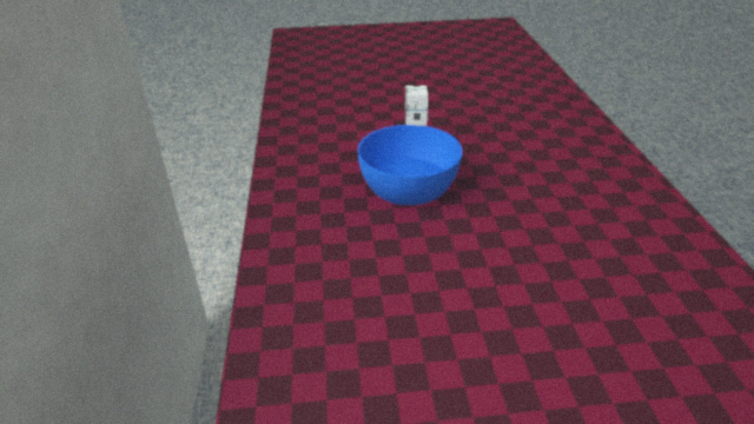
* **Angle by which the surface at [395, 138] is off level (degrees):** 80 deg
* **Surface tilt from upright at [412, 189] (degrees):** 11 deg
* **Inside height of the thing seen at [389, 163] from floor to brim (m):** 0.04 m
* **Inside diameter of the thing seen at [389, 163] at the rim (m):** 0.12 m
